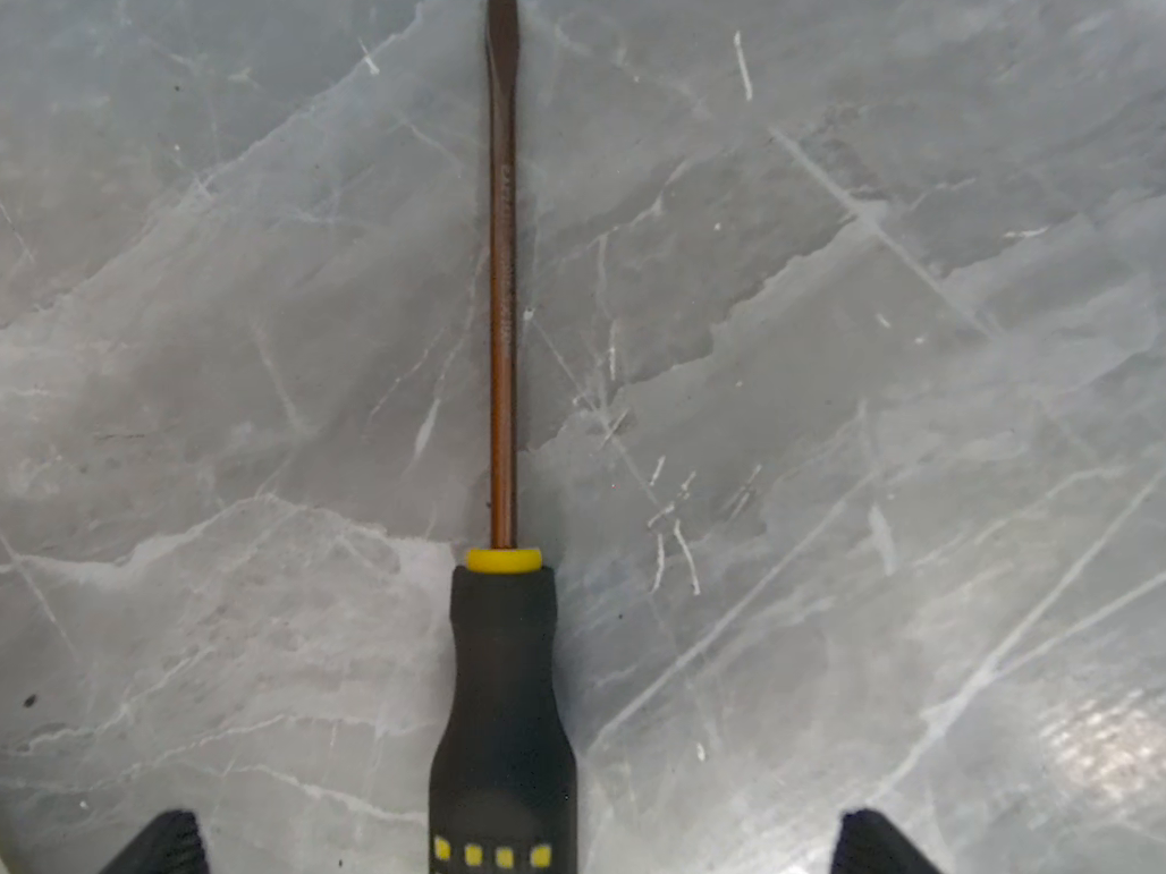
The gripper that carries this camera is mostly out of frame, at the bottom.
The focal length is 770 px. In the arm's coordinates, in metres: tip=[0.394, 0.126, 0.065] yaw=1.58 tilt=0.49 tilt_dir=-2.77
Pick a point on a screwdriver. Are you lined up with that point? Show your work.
Screwdriver: at (500, 773)
Where the gripper would land: (564, 731)
Gap right in the image ≈ -0.009 m
Gap up in the image ≈ -0.004 m
Image right, in the arm's axes = (cos(yaw), sin(yaw)) = (cos(1.58), sin(1.58)) = (-0.009, 1.000)
Image up, in the arm's axes = (-sin(yaw), cos(yaw)) = (-1.000, -0.009)
Move = gap right * image right + gap up * image up = -0.009 * (-0.009, 1.000) + (-0.004) * (-1.000, -0.009) = (0.004, -0.009) m
Goal = tip + move = (0.394, 0.126) + (0.004, -0.009) = (0.398, 0.117) m
Length of the move = sqrt(0.004^2 + (-0.009)^2) = 0.010 m
Lined up (within 0.02 m)? 0.010 < 0.02, so yes
